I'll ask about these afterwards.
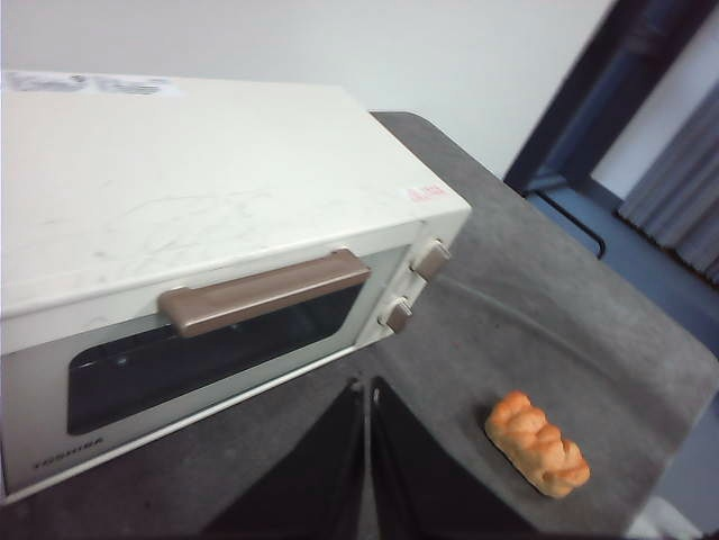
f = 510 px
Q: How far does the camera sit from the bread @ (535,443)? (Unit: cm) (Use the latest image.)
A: 49.9
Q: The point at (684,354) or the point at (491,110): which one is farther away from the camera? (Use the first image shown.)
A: point at (491,110)
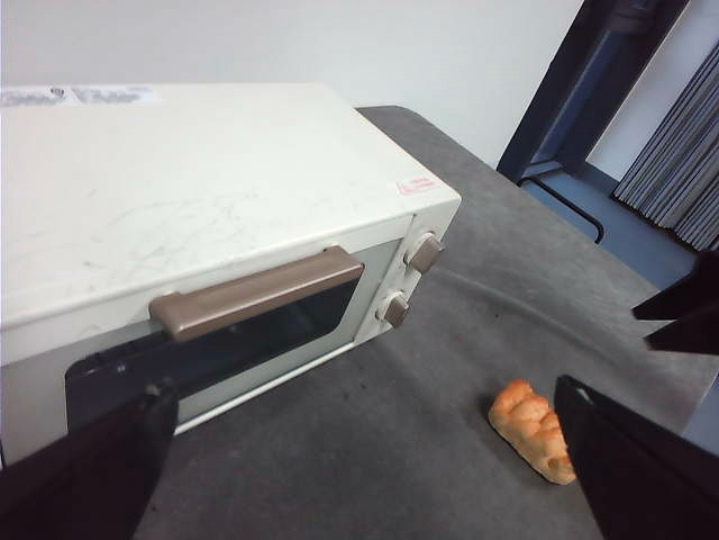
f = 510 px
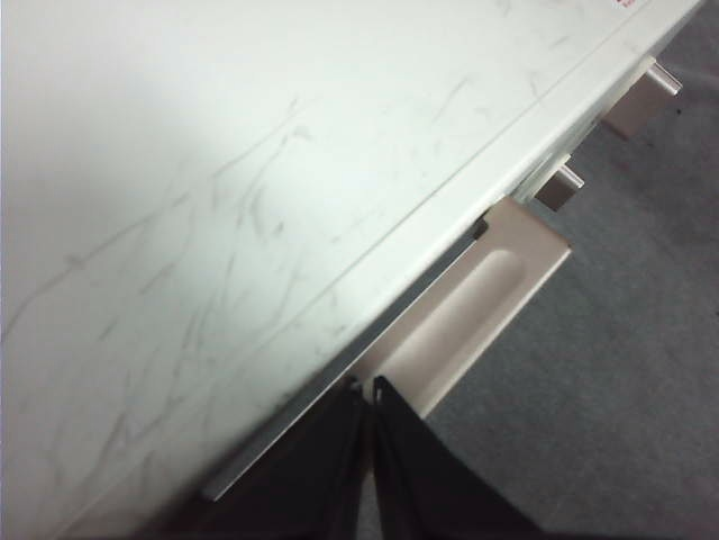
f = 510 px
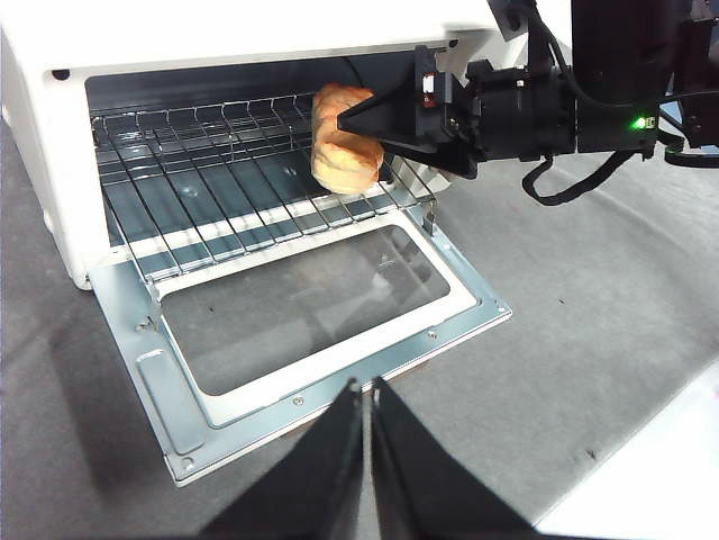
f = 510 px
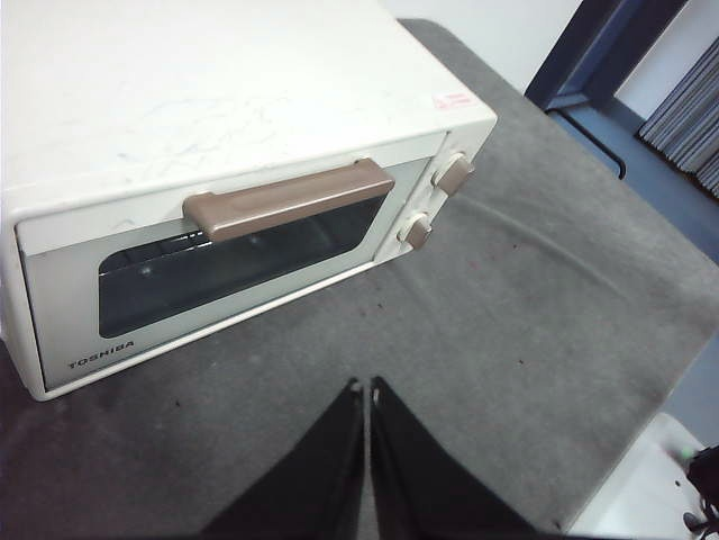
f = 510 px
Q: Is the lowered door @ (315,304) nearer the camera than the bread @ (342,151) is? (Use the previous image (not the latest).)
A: No
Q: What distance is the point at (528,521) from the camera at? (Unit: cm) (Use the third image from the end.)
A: 6.8
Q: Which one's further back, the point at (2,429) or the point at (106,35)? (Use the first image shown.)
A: point at (106,35)
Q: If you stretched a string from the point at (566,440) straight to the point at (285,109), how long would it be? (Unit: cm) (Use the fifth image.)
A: 41.1
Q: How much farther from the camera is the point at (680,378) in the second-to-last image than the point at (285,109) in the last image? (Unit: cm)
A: 18.8
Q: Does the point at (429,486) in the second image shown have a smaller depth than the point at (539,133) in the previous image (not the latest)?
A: No
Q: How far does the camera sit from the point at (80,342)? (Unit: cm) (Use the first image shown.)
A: 26.0
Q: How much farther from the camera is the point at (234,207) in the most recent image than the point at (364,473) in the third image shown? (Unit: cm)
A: 15.5
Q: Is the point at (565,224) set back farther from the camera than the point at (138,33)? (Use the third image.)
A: Yes
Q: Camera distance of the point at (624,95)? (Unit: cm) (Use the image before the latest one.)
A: 28.8
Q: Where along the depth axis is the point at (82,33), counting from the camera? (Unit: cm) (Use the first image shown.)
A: 62.5
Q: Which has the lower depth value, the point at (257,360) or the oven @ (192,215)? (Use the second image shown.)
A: oven @ (192,215)
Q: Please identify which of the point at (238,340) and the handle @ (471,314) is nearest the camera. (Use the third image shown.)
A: point at (238,340)
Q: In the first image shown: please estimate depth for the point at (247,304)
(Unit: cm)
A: 28.4
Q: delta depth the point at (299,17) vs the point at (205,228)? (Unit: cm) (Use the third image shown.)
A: 3.0
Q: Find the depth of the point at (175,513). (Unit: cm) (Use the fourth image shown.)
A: 31.3
